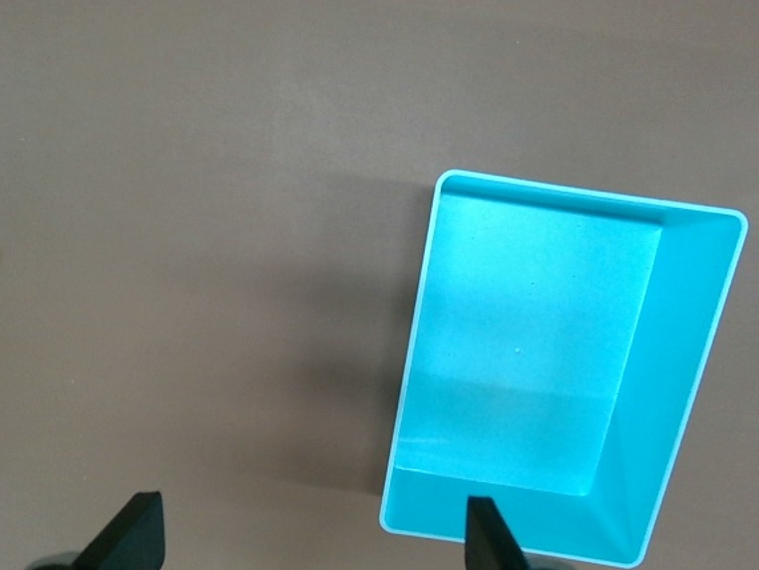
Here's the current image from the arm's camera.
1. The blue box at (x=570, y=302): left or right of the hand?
Easy: right.
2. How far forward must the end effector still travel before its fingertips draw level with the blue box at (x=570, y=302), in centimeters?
It's 35.5 cm.
